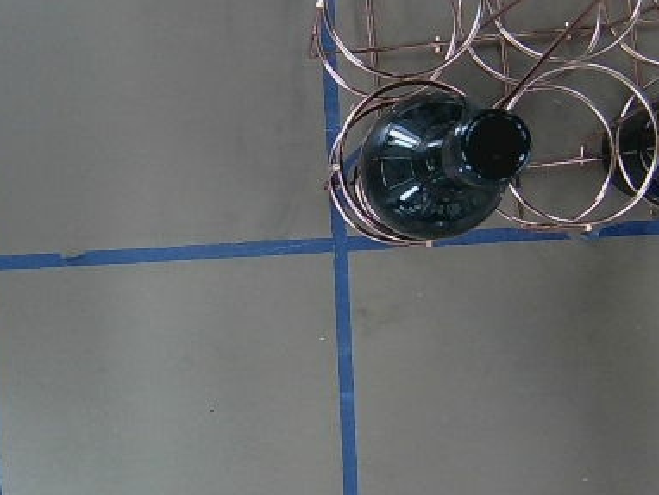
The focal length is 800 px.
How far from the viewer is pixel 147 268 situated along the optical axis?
0.537 metres

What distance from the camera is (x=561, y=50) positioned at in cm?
55.7

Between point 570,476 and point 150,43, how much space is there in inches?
16.21

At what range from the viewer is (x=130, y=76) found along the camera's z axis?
53.7 cm

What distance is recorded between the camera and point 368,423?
547 millimetres

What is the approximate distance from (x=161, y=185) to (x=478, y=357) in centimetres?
24.7

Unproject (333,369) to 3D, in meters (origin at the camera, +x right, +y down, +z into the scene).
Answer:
(0.003, 0.084, 0.546)

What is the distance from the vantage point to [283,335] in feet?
1.783

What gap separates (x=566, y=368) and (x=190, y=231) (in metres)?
0.273

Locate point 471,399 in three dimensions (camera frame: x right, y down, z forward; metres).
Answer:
(0.097, 0.104, 0.551)

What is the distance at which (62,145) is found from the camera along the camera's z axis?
0.533 meters

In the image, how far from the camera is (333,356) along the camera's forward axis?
0.546m

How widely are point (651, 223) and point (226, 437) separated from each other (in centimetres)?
32.4

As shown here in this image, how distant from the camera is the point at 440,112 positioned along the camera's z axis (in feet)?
1.226

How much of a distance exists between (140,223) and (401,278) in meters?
0.182

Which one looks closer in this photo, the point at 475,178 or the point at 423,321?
the point at 475,178

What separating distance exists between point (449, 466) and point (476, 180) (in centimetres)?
31.0

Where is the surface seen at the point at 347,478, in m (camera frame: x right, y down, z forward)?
(0.012, 0.159, 0.546)

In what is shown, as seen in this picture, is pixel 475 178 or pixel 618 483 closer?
pixel 475 178

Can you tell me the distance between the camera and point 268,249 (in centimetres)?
54.3

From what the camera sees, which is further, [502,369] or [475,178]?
[502,369]
